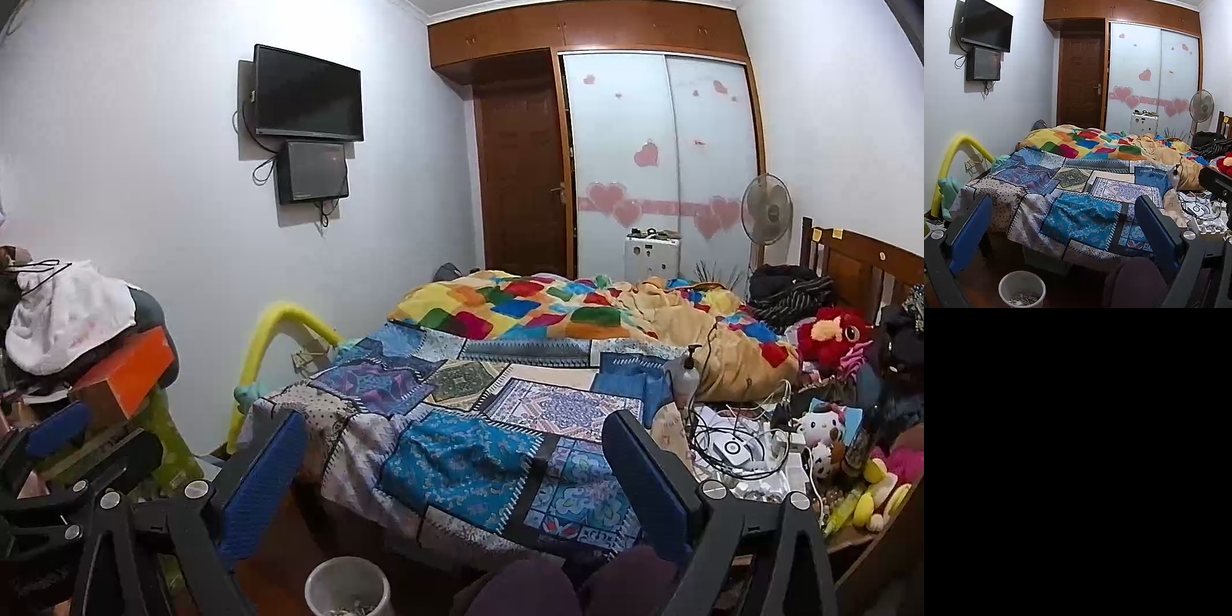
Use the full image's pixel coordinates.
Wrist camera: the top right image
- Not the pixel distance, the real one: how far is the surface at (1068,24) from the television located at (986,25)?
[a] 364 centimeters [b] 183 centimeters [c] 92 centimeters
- b
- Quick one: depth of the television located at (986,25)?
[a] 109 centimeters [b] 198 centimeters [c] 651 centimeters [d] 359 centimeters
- a
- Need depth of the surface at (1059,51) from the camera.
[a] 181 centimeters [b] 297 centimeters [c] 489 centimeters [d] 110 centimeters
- b
